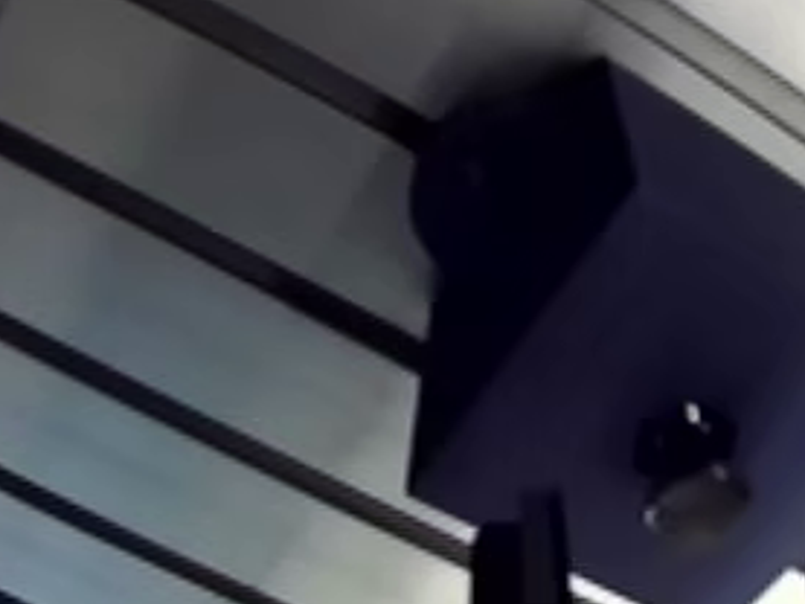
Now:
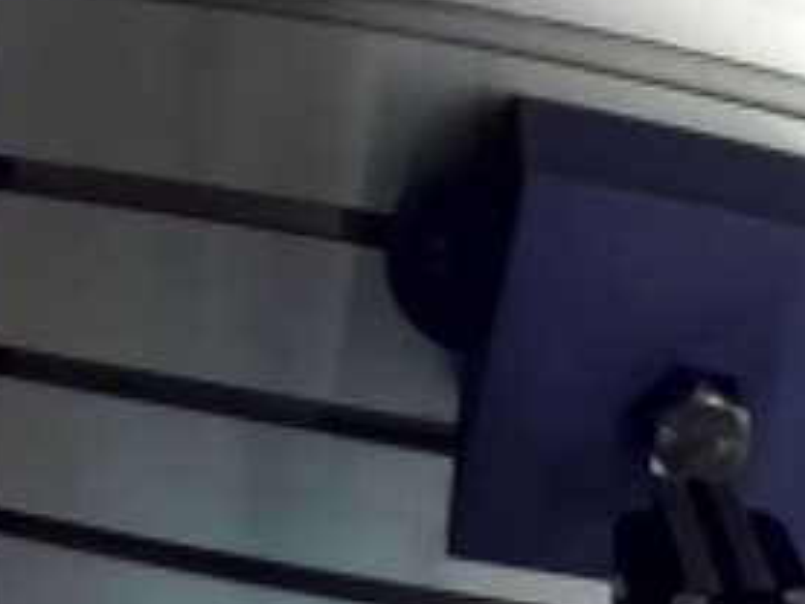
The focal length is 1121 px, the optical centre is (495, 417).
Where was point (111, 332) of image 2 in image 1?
[104, 135]
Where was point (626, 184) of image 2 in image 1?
[715, 219]
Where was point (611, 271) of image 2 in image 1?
[673, 296]
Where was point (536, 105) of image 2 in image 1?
[624, 78]
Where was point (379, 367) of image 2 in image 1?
[361, 258]
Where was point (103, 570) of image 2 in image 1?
[6, 360]
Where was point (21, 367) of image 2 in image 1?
out of view
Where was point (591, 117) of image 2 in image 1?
[670, 110]
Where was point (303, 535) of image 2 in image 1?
[222, 389]
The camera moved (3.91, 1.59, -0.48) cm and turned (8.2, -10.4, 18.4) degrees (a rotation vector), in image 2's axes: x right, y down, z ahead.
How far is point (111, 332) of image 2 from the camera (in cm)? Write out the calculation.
In image 1: (104, 135)
Lens distortion: too large to triangulate
Estimated depth ≈ 26.4 cm
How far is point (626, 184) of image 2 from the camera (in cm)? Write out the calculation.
In image 1: (715, 219)
Lens distortion: small
With the camera's turn undone = (715, 219) rotated by (-8.2, 10.4, -18.4) degrees = (875, 280)
Shift in x = 875 - 626 = 249 px
Pixels from centre = 875 - 495 = 380 px
Depth = (focal length × move right - pixels from centre × move ahead) / shift = (1121 × 3.91 - 380 × (-0.48)) / 249 = (4383.11 - (-182.4)) / 249 = 4565.51 / 249 = 18.3 cm
